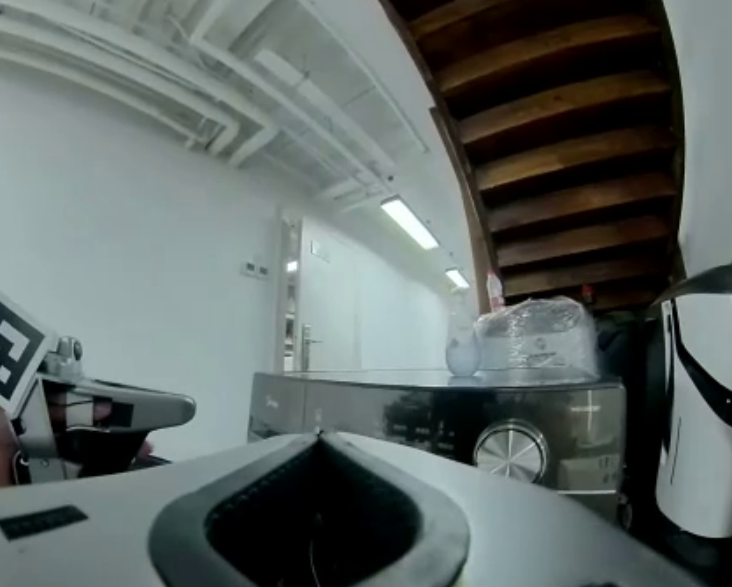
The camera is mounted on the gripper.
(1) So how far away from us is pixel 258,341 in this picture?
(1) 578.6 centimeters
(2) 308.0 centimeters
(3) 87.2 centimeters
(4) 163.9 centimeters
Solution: (4) 163.9 centimeters
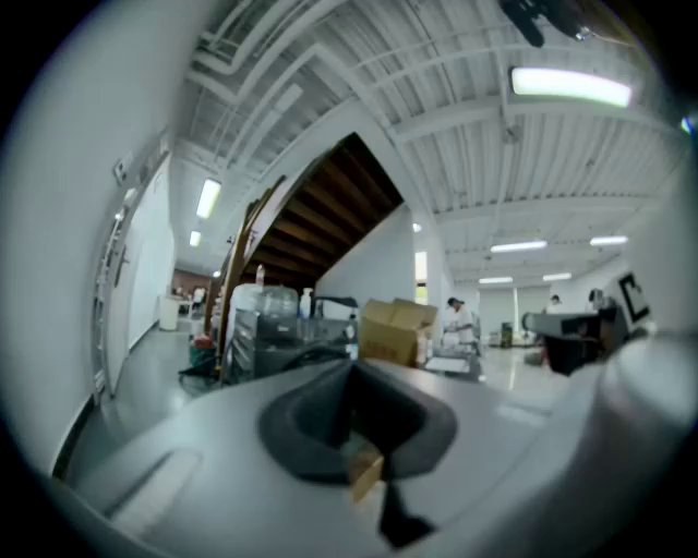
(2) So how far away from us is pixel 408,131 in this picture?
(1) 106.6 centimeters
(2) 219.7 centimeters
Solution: (1) 106.6 centimeters
